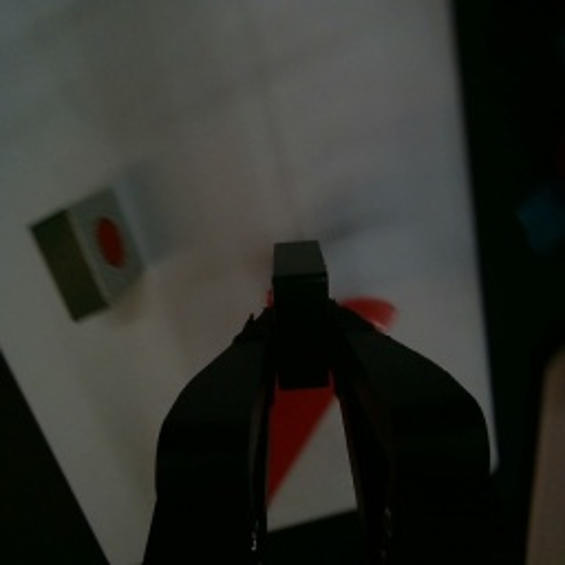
the red knife at 371,307 depth estimate - 17.6 centimeters
distance from point 382,404 to the white board at 199,111 - 12.9 centimeters
point 382,301 depth - 17.5 centimeters
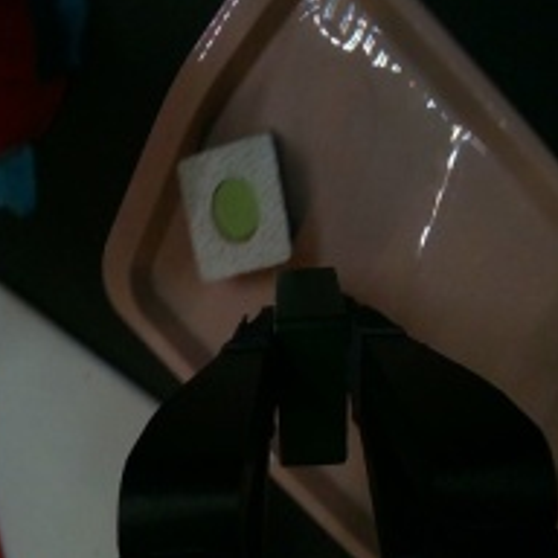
point 204,510 depth estimate - 7.0 centimeters
distance from point 88,440 to point 483,318 - 18.2 centimeters
point 492,74 depth - 17.2 centimeters
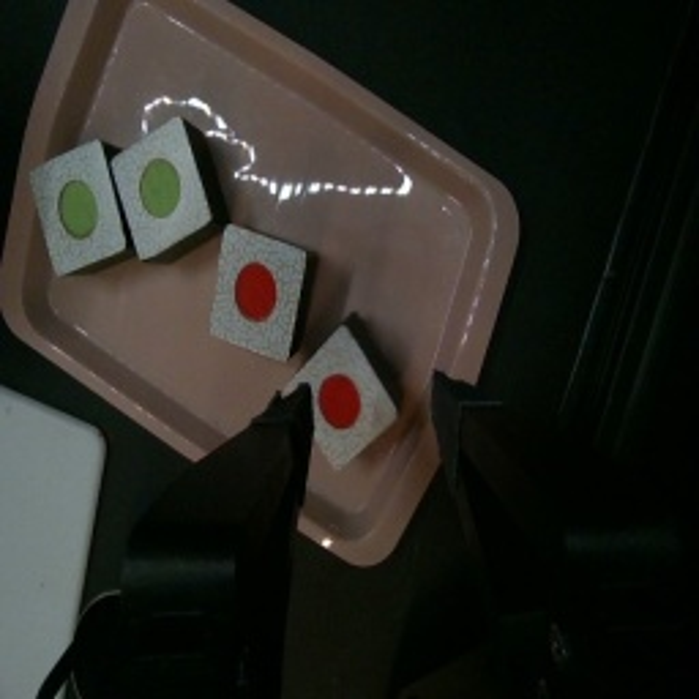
the pink tray at 410,195 depth estimate - 19.2 centimeters
distance from the pink tray at 410,195 to point 329,528 - 12.3 centimeters
point 369,656 depth - 21.8 centimeters
